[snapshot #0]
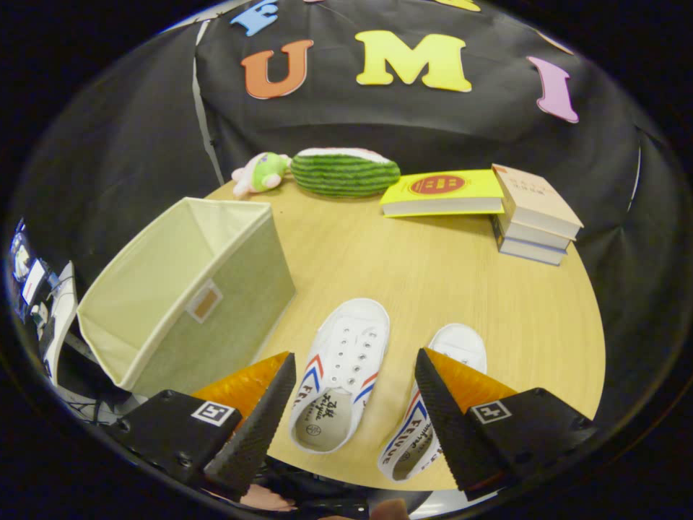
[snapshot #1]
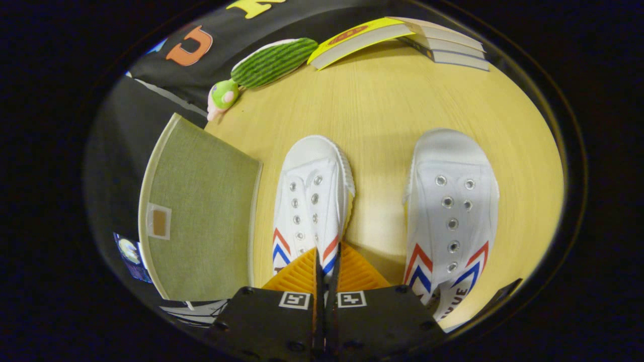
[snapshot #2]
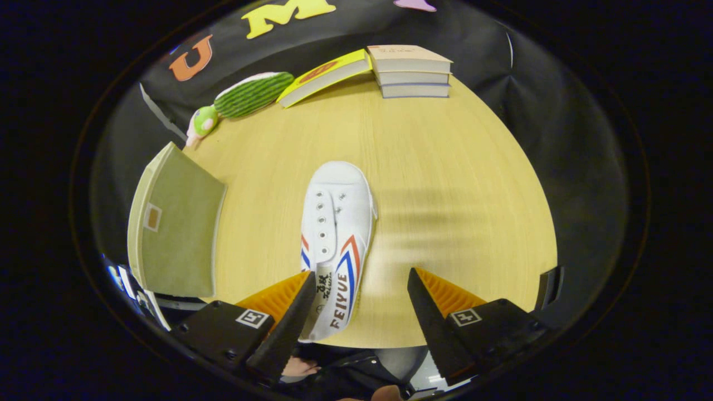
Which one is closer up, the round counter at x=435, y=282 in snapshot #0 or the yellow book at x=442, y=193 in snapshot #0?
The round counter
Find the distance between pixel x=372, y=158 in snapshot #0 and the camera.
0.501 m
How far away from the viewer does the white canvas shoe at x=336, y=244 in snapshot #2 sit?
0.189 m
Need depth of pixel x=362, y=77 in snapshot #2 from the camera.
0.455 m
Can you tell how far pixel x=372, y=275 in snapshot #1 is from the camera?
0.089 m
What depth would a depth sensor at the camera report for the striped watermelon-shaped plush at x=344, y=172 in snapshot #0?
0.511 m
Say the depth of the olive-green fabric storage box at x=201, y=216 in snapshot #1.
0.154 m
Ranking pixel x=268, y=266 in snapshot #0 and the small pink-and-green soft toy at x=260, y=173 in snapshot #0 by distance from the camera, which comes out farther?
The small pink-and-green soft toy at x=260, y=173 in snapshot #0
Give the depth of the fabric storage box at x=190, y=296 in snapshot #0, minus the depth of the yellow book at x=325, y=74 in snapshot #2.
-0.145 m
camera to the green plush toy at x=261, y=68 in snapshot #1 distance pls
0.309 m
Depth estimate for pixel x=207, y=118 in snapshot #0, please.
0.693 m
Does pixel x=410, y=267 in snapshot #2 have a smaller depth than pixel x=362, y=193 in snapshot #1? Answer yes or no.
No
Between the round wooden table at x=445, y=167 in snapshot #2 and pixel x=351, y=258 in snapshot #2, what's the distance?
0.212 m
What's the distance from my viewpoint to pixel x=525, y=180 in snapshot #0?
0.415 m
